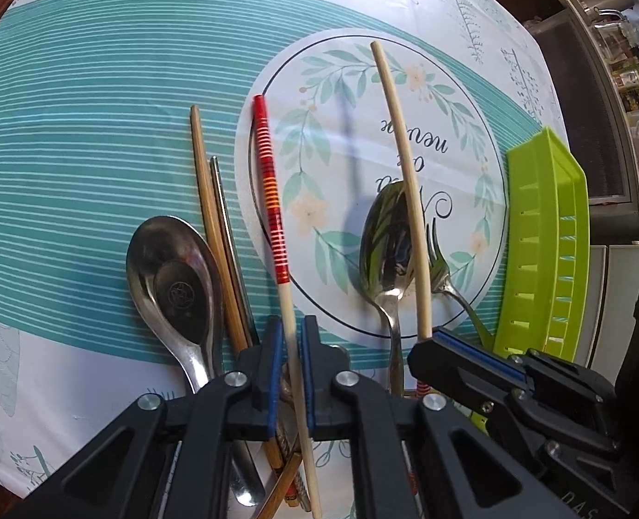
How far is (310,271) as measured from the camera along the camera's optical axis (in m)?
0.14

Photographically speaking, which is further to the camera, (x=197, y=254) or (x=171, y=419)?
(x=197, y=254)

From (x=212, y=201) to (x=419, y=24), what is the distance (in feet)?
0.70

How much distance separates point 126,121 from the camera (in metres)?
0.10

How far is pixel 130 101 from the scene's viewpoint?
10.0cm

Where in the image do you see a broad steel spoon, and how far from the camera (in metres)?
[171,280], 0.107 metres

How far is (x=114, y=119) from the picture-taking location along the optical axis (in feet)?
0.32

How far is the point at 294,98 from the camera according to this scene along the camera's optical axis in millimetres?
129

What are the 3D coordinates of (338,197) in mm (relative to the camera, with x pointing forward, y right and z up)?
(138, 10, 31)

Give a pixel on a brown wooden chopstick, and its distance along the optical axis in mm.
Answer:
(208,215), 114 mm

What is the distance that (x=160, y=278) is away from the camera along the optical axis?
10.5 centimetres

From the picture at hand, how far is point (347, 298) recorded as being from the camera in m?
0.14

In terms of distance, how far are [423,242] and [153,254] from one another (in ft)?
0.36

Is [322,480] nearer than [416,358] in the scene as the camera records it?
No

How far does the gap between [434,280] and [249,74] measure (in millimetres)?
154

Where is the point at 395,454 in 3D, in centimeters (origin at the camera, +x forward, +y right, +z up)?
(5.3, 1.9, -4.5)

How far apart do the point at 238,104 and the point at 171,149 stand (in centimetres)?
3.9

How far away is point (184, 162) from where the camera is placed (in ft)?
0.37

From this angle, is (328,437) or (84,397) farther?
(84,397)
